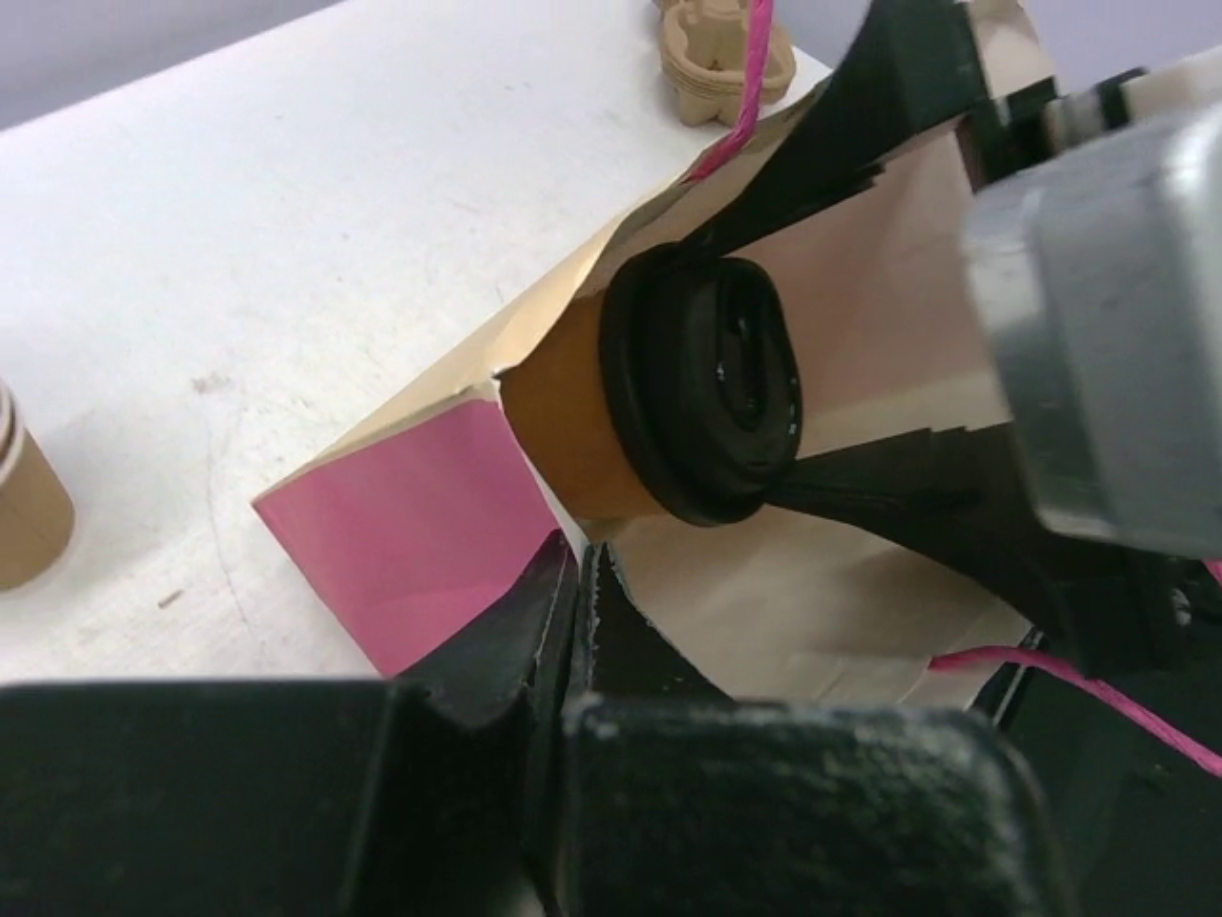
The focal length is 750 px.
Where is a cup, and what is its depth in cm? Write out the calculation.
Location: (655, 405)
Edge pixels: (597, 296), (754, 511)
Span in the image = √((754 - 597)² + (511 - 296)²) = 266 px
Physical span ≈ 7.9 cm
Distance from the camera = focal length · physical span / span in the image = 750 · 7.9 / 266 = 22.3 cm
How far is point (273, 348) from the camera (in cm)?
45.1
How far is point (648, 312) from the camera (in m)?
0.208
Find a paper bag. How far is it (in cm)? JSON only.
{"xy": [422, 514], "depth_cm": 15.1}
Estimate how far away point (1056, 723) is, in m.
0.413
